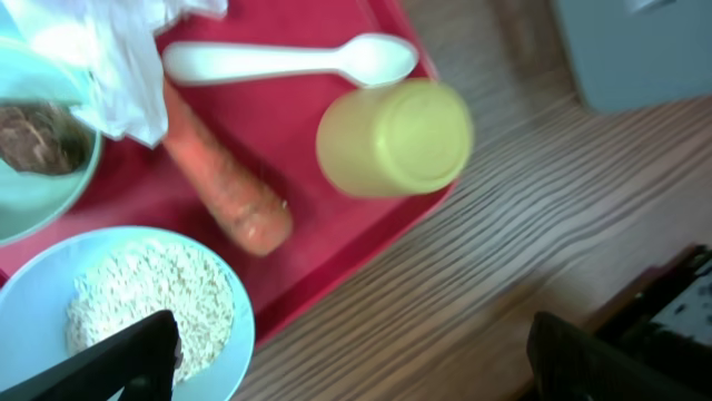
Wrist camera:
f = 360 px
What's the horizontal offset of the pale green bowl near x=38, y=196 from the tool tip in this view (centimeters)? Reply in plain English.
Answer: Taken left-right from the claw, the pale green bowl near x=38, y=196 is located 17.6 centimeters to the left.
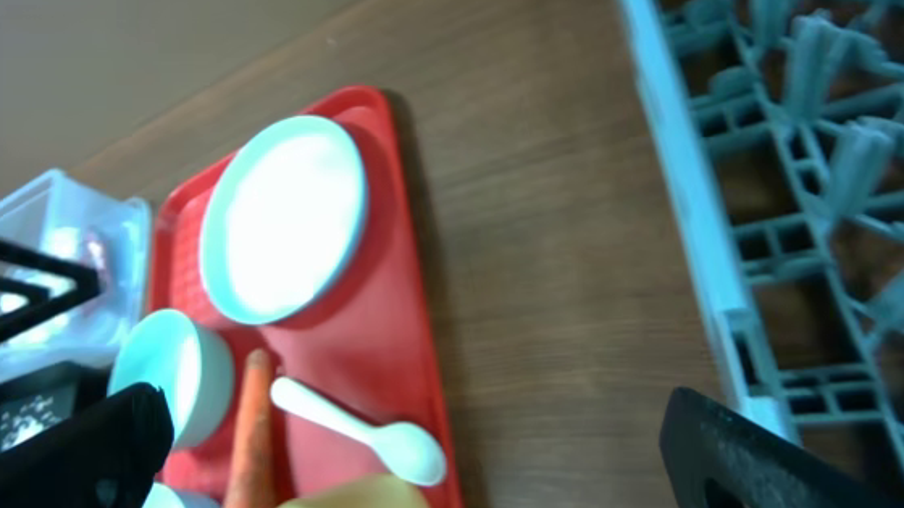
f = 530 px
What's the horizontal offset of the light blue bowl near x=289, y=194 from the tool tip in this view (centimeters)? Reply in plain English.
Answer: Taken left-right from the claw, the light blue bowl near x=289, y=194 is located 11.1 centimeters to the left.
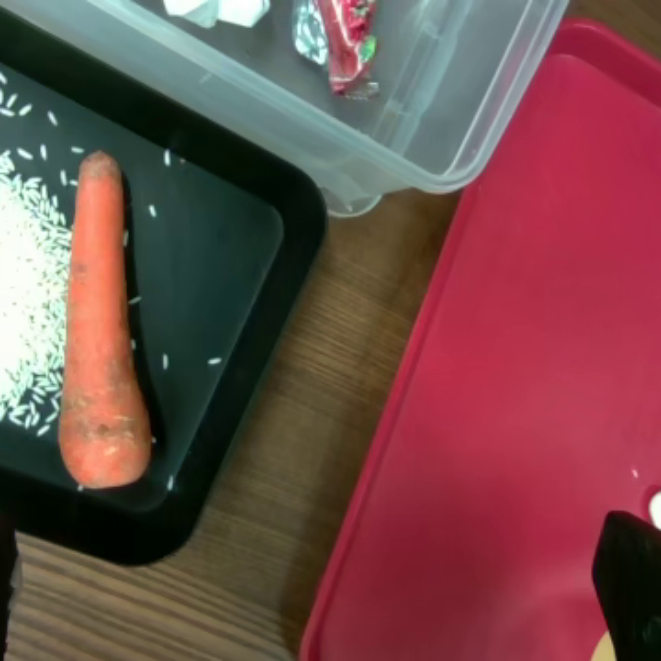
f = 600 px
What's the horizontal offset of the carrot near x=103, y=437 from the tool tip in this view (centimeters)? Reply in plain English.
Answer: Taken left-right from the claw, the carrot near x=103, y=437 is located 8.5 centimeters to the left.
